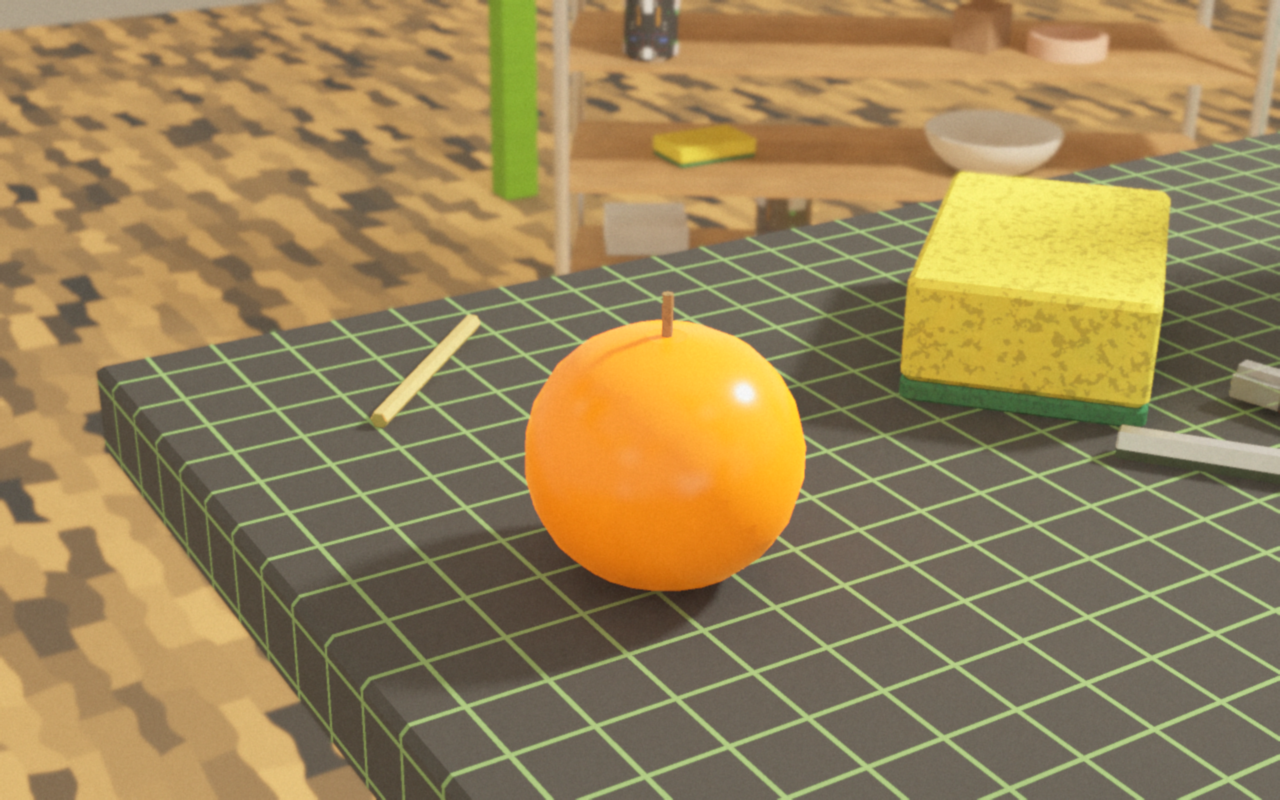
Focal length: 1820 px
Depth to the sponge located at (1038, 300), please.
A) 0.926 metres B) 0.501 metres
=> B) 0.501 metres
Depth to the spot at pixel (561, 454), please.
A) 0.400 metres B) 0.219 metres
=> A) 0.400 metres
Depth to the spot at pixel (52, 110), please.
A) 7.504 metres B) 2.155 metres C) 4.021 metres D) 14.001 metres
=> C) 4.021 metres
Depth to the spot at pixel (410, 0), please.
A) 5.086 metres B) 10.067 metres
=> A) 5.086 metres
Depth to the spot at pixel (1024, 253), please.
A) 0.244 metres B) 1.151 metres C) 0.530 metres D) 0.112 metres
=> C) 0.530 metres
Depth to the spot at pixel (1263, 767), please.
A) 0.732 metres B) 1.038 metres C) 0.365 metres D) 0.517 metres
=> C) 0.365 metres
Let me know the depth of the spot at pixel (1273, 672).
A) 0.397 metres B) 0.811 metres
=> A) 0.397 metres
